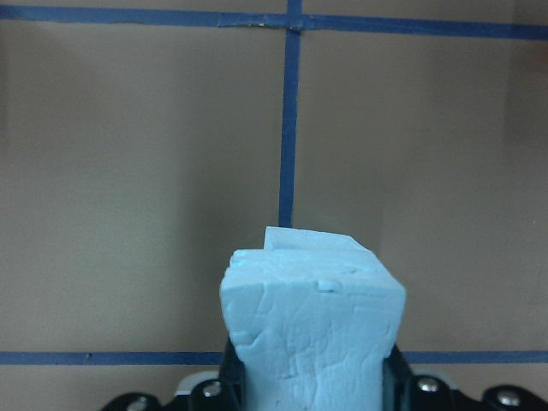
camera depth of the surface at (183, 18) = 26 cm
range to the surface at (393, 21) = 27 cm
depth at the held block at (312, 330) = 13 cm
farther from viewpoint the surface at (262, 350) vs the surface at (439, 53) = The surface at (439, 53)
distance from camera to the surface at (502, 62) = 27 cm
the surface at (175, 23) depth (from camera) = 26 cm
